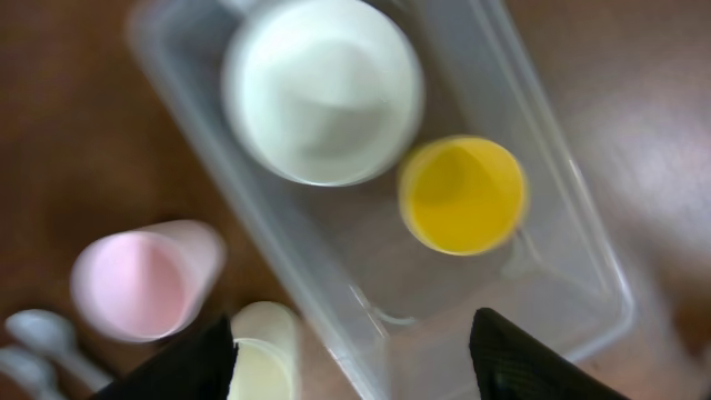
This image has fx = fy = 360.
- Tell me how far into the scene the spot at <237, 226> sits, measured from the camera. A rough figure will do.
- It's about 13 in away.
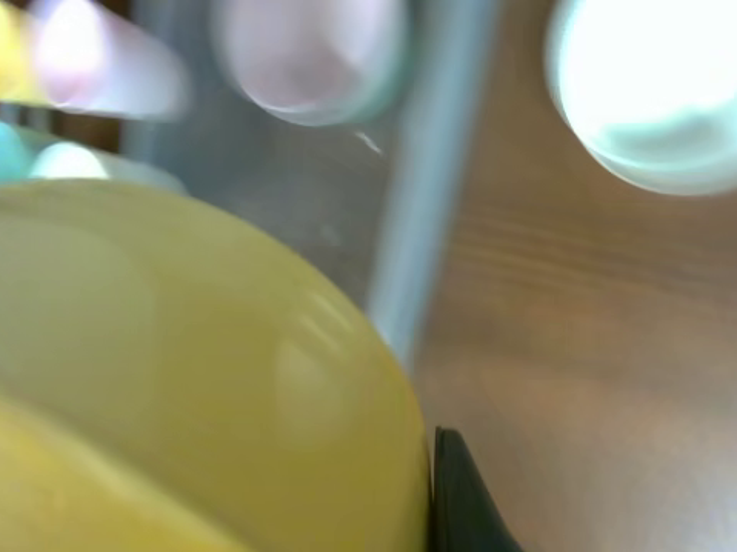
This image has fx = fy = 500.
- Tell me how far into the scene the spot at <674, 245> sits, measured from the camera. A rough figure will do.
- It's about 11 in away.
